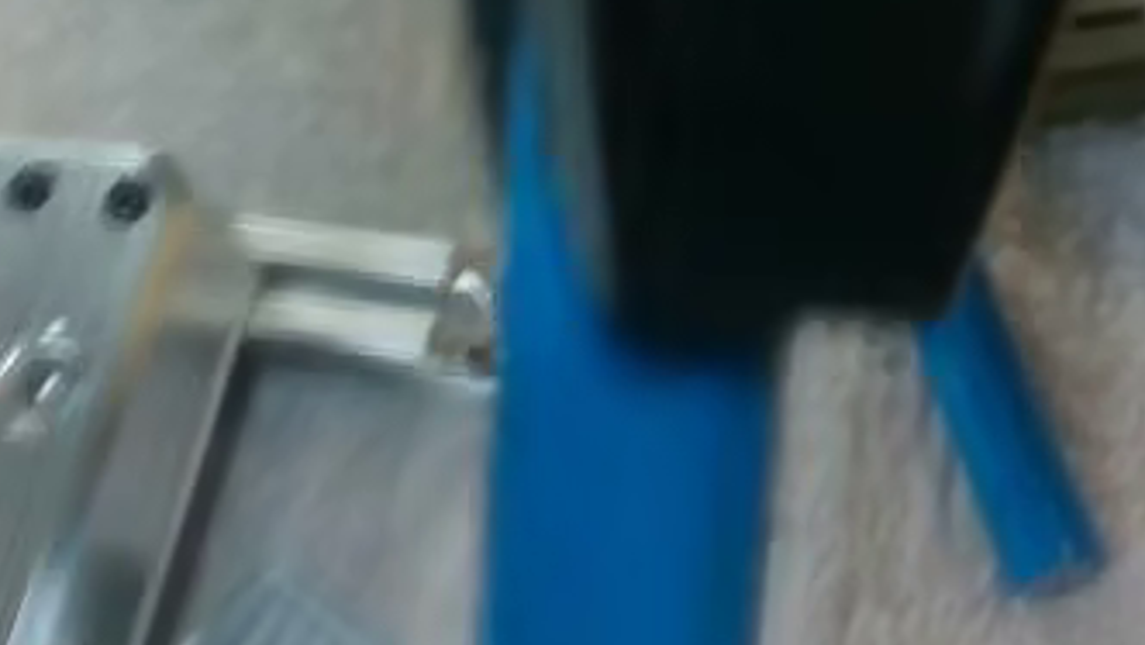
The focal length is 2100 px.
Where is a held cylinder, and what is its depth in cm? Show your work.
Pixel: (615, 584)
Edges: (490, 475), (766, 493)
Span in the image = √((766 − 490)² + (493 − 475)²) = 277 px
Real span ≈ 1.7 cm
Depth = focal length × real span ÷ span in the image = 2100 × 1.7 ÷ 277 = 12.9 cm
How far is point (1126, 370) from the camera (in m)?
0.389
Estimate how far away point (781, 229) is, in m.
0.111
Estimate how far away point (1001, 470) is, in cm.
37.2
